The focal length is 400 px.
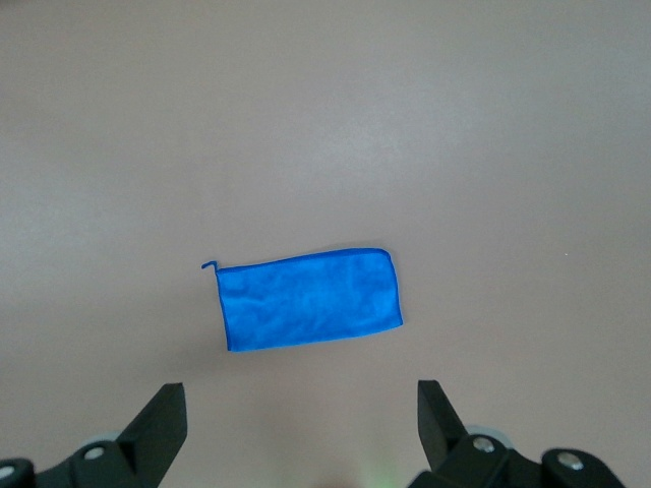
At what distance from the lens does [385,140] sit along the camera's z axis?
24.67 inches

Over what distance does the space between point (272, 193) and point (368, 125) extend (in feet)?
0.619

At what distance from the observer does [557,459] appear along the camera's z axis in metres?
0.097

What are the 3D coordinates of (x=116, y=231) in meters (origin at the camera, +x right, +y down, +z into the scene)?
(-0.348, -0.024, 0.644)

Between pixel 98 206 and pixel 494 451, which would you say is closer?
pixel 494 451

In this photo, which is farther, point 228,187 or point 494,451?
point 228,187

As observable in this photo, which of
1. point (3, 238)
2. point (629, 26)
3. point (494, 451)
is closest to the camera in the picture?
point (494, 451)

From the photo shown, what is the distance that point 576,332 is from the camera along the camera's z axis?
66.6cm

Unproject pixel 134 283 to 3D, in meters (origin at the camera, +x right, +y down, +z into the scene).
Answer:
(-0.323, 0.063, 0.655)

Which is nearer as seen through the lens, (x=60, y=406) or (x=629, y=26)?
(x=629, y=26)

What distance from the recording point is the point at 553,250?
0.649 metres

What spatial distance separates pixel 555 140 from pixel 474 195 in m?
0.155

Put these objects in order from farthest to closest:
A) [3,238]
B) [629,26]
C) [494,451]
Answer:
[3,238]
[629,26]
[494,451]

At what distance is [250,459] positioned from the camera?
2.287 feet

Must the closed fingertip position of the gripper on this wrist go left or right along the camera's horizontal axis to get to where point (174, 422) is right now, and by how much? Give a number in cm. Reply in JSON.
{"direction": "left", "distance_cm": 4.6}

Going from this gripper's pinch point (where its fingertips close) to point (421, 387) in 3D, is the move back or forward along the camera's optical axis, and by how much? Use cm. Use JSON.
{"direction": "back", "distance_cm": 2.2}

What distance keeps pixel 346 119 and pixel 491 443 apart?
1.900 ft

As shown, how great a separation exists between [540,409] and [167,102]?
2.669 feet

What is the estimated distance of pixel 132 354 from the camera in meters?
0.670

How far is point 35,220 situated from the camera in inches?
25.19

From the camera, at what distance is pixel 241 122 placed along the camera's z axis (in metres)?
0.623

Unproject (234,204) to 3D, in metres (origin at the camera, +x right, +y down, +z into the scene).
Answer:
(-0.152, -0.066, 0.641)

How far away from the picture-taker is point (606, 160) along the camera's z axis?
629mm

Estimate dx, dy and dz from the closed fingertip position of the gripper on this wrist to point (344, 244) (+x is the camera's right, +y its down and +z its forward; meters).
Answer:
(0.038, -0.062, 0.488)

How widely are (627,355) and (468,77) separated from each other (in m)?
0.543

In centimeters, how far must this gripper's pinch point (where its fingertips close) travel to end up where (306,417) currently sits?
57.9

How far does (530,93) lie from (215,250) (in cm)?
56.5
